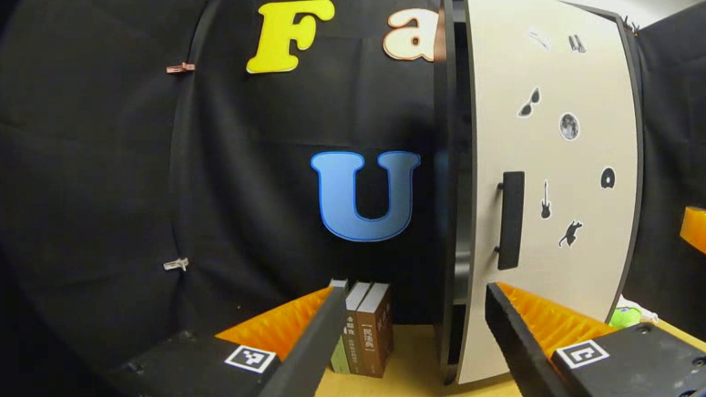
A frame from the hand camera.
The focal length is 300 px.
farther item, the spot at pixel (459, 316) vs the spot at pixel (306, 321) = The spot at pixel (459, 316).
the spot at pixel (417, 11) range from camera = 80 centimetres.
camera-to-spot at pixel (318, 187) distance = 90 centimetres.
